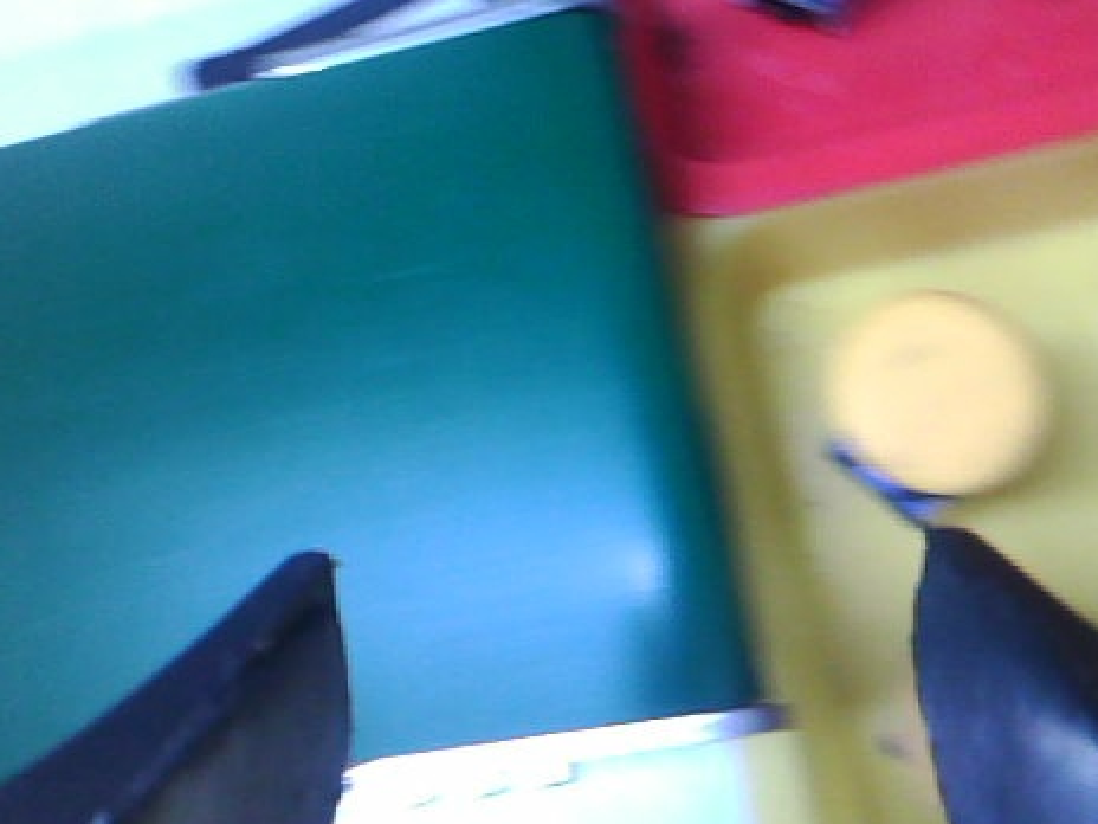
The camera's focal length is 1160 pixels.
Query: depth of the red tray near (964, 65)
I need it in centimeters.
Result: 31 centimeters.
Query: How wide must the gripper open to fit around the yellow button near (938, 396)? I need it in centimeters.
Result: roughly 4 centimeters
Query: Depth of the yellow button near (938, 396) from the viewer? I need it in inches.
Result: The depth is 9 inches.
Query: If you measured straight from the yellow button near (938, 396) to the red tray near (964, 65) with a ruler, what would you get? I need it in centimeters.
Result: 13 centimeters
